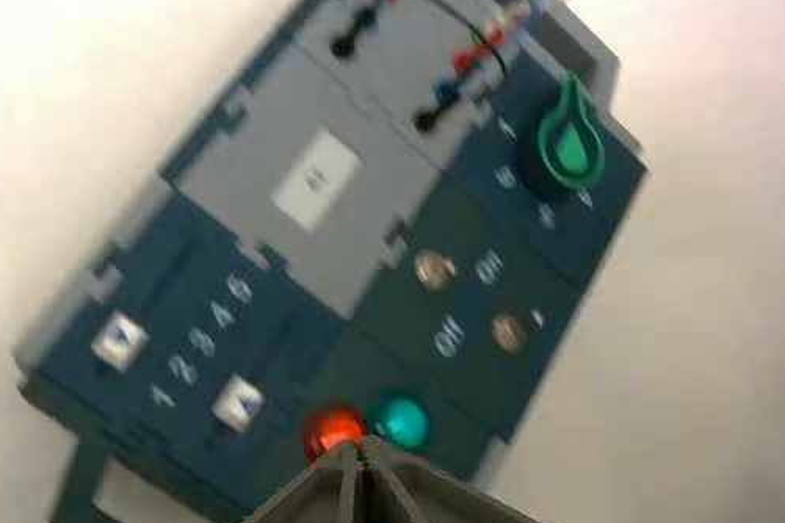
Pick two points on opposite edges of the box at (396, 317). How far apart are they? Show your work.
Real span ≈ 21.7 cm
Edges: (180, 143), (521, 419)
Apparent span = sqrt((521 - 180)^2 + (419 - 143)^2) = 439 px
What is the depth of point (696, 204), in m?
0.545
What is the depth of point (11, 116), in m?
0.350
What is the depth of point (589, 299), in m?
0.490
